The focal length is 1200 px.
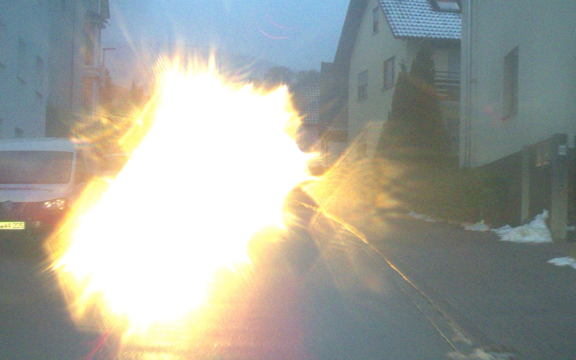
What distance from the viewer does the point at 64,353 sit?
942 cm

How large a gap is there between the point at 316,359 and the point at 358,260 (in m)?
7.95

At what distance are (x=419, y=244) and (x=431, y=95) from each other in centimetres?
2557

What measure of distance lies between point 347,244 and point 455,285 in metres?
6.21

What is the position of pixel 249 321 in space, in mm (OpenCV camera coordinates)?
(-350, 1297, 11096)

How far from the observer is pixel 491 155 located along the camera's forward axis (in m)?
27.9

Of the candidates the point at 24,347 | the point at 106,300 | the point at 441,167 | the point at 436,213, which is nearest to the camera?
the point at 24,347

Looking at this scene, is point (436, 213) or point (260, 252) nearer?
point (260, 252)

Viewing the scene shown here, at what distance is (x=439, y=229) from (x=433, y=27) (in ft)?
94.6

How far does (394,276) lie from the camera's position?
1489cm

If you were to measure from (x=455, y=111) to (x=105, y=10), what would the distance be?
22798mm

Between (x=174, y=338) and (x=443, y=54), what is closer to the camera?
(x=174, y=338)

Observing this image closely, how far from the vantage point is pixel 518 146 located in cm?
2438

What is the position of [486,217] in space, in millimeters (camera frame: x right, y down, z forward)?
(3813, 716, 23075)

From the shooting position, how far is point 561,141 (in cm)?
2184

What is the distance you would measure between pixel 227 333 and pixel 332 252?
27.2ft

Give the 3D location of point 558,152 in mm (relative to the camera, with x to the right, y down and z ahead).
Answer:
(4346, -441, 19273)

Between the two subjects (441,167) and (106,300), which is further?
(441,167)

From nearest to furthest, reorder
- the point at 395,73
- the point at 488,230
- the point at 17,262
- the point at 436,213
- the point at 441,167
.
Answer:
the point at 17,262 < the point at 488,230 < the point at 436,213 < the point at 441,167 < the point at 395,73

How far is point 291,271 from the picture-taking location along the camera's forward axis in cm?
1571

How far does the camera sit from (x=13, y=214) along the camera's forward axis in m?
17.7

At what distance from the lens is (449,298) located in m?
12.8

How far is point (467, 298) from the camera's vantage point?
12.5m
